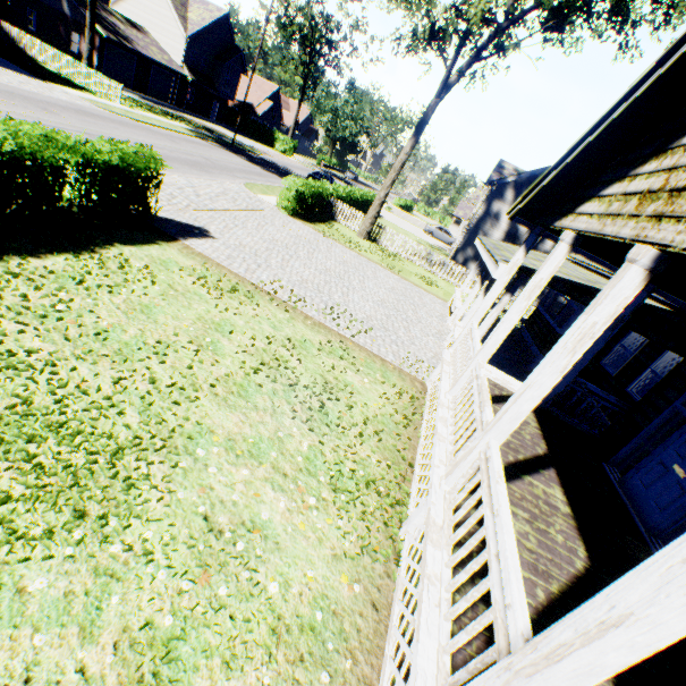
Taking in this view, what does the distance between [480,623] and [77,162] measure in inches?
403

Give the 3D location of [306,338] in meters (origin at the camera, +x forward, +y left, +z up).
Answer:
(8.88, 0.90, 0.12)

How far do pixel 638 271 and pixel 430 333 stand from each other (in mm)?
10061

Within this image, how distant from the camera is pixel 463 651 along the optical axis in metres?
3.19

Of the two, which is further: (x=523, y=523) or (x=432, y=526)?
(x=523, y=523)

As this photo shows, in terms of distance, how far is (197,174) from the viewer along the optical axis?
18.3 metres

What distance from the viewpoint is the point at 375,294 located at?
1455 cm

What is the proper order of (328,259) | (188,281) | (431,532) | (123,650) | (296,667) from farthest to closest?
(328,259) → (188,281) → (431,532) → (296,667) → (123,650)

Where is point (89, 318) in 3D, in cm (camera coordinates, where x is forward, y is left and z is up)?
(606, 431, 43)

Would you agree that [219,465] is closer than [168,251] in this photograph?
Yes

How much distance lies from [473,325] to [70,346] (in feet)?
25.3

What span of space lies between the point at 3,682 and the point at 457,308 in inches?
580

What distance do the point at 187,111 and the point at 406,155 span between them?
35.9 metres

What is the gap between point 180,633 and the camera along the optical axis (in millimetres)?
3222

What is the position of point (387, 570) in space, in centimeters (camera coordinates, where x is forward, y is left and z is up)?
(465, -56, -291)

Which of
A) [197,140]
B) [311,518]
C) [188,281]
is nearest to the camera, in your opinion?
[311,518]

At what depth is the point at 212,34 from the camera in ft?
136

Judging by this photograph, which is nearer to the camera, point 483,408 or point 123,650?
point 123,650

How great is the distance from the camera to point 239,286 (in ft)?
31.7

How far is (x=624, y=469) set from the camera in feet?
26.6

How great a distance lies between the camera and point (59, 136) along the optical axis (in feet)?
25.9

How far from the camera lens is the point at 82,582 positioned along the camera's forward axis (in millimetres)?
3202

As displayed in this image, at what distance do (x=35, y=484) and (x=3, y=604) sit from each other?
1.09 m
